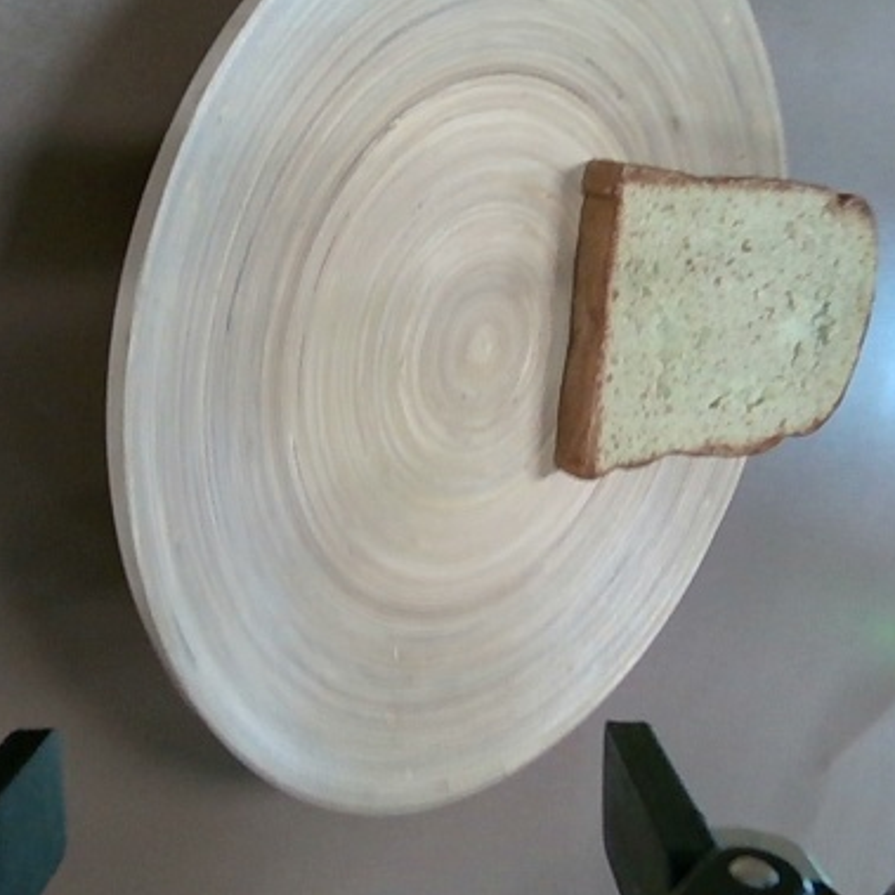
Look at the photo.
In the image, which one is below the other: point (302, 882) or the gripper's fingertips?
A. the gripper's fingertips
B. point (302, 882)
B
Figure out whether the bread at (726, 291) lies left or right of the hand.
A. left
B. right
B
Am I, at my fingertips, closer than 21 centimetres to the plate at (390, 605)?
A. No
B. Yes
B
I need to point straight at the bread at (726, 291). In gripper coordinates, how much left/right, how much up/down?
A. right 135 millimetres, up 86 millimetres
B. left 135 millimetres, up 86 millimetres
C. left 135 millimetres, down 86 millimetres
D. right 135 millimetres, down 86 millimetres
A
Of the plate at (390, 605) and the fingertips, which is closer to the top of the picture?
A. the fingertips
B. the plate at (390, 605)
B
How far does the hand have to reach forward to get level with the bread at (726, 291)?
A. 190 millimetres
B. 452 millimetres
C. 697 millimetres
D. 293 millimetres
A
